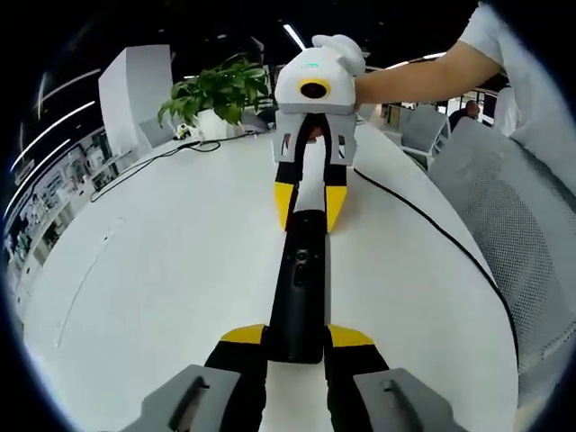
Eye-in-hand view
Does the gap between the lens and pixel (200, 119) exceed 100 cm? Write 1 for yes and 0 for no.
0
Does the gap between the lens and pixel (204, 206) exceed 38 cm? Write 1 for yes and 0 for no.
0
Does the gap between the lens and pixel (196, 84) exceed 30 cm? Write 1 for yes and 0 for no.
1
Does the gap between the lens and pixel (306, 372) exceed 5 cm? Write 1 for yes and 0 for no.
1
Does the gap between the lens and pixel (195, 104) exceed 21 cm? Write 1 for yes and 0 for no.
1
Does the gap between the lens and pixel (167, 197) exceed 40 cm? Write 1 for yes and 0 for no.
0
